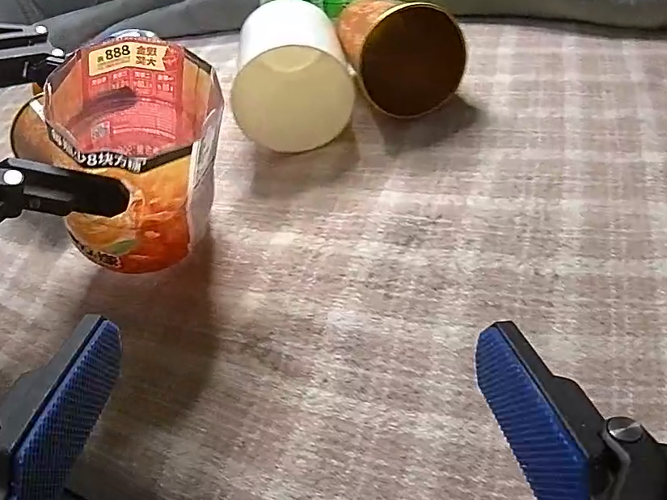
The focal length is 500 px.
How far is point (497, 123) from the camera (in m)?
0.282
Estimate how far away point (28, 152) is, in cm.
33.0
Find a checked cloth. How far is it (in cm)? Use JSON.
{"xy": [453, 286], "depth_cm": 21.0}
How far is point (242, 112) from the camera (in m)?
0.297
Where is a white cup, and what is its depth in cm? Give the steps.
Position in the image: (292, 83)
Opposite edges: (237, 67), (356, 87)
Apparent size = √((356 - 237)² + (87 - 67)²) = 121 px
True size ≈ 7.1 cm
Distance = focal length × true size / apparent size = 500 × 7.1 / 121 = 29.3 cm
